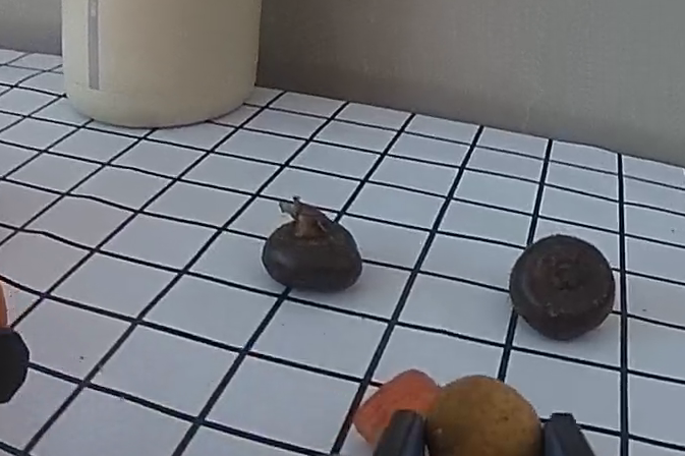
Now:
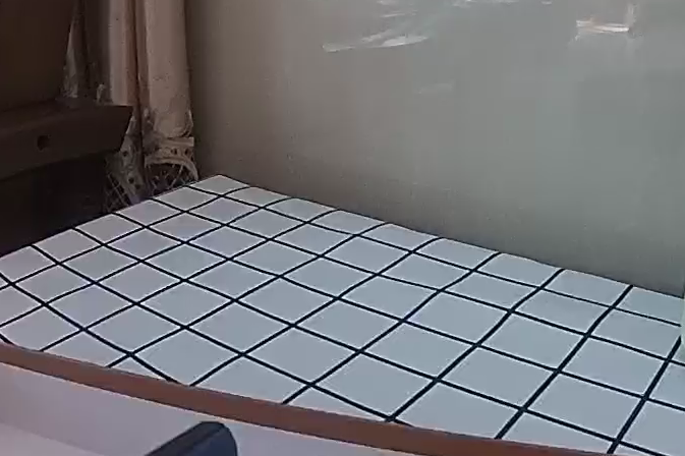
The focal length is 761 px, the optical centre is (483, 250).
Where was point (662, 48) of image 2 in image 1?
out of view
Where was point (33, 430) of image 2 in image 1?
out of view
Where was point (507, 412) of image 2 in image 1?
out of view
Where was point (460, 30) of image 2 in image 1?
out of view
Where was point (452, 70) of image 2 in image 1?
out of view
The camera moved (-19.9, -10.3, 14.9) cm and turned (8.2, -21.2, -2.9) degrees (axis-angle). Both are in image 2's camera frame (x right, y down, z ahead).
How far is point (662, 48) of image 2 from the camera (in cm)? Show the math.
Match in image 1: out of view, so can't triangulate
Depth by eye ≈ 45.8 cm
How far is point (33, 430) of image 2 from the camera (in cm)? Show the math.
Match in image 1: out of view, so can't triangulate
Depth by eye ≈ 29.0 cm
